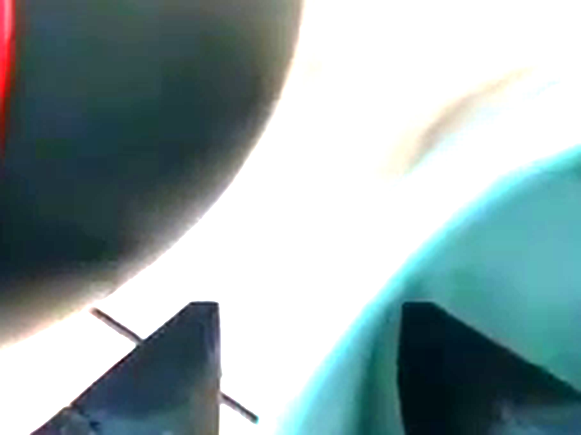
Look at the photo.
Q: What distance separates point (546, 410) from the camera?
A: That's 0.076 metres.
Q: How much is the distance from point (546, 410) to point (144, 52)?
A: About 0.047 metres.
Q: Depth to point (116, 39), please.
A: 0.060 metres or so.
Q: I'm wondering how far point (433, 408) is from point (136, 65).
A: approx 0.051 metres
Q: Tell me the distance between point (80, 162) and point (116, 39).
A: ~0.010 metres
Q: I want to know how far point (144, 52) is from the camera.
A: 0.065 metres or so.
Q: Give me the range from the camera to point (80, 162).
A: 0.063 metres.
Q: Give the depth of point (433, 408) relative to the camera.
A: The camera is 0.092 metres from point (433, 408).
